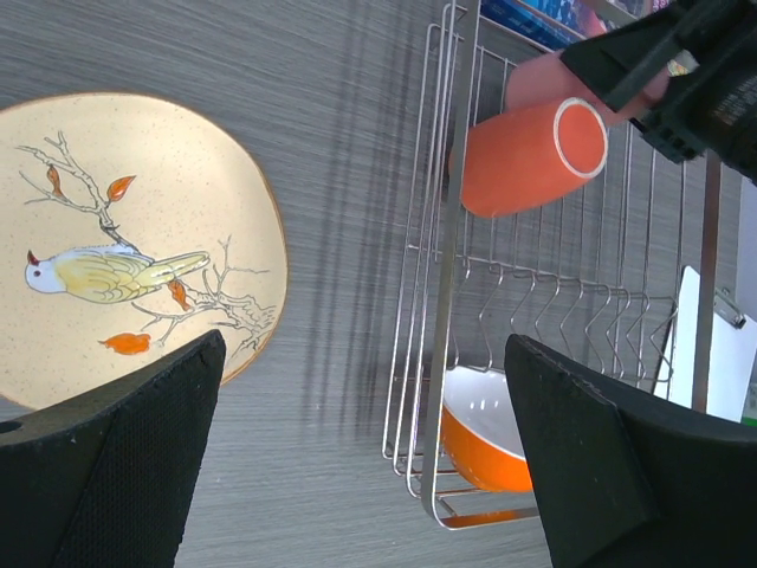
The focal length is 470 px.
Query: To reach the orange bowl @ (479, 401), does the cream floral plate @ (143, 236) need to go left or right, judging by the image? Return JSON.
Result: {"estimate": "right"}
Query: right or left: the dish rack @ (565, 272) position relative to gripper in the photo? Return JSON.
Result: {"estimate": "right"}
Query: Imagine the robot picked up the cream floral plate @ (143, 236) and placed it at the dish rack @ (565, 272). Would it have moved the object closer to the camera or farther from the camera? Return JSON.
Result: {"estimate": "farther"}
Query: Is 17 centimeters forward too short, in the sense that the gripper's fingertips would stop short of the orange bowl @ (479, 401)? Return JSON.
Result: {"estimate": false}
Query: Is the orange bowl @ (479, 401) down or up from the cream floral plate @ (143, 236), going by the image? Return JSON.
Result: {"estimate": "down"}
Query: Where is the orange bowl @ (479, 401) vertically in the frame compared to the dish rack @ (565, 272), up or down? Return JSON.
Result: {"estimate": "down"}
